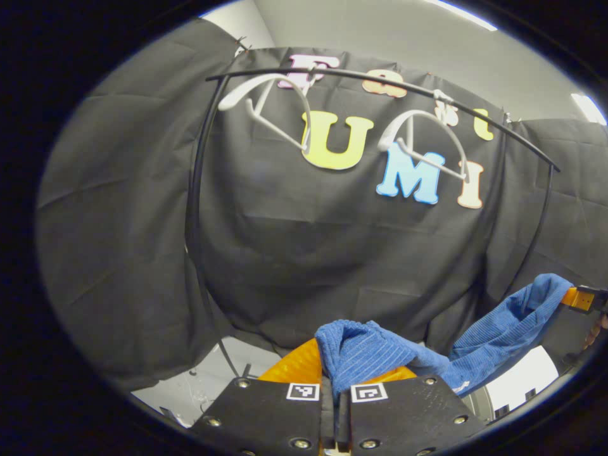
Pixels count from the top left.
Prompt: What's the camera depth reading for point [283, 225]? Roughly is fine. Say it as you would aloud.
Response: thirty-six inches

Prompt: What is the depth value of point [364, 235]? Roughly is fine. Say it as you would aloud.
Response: thirty-four inches

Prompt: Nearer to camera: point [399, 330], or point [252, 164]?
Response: point [252, 164]

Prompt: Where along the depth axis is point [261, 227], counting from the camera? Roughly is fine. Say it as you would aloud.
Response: thirty-six inches

